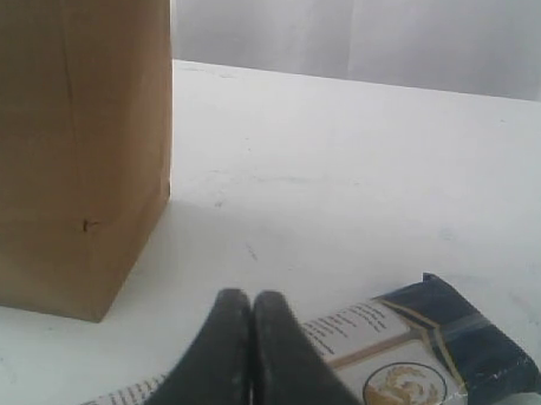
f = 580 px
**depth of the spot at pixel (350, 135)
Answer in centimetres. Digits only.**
60.1

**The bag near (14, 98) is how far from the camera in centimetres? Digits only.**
27.8

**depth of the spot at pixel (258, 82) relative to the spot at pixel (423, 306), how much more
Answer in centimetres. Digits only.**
35.7

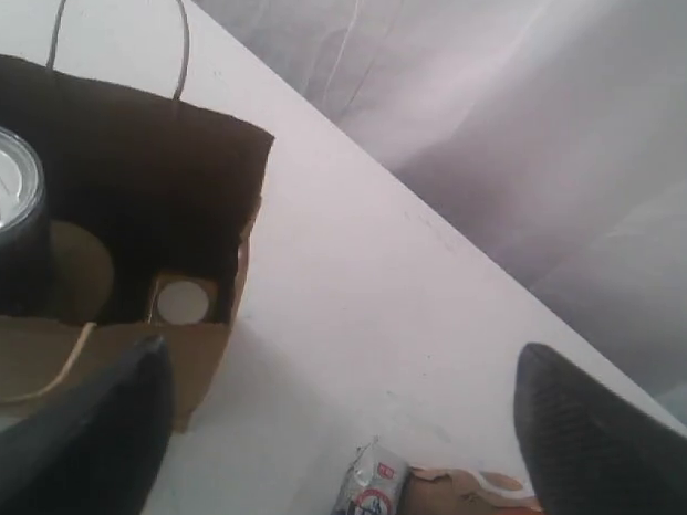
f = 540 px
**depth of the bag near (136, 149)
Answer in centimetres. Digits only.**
37.7

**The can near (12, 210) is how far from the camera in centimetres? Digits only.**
27.6

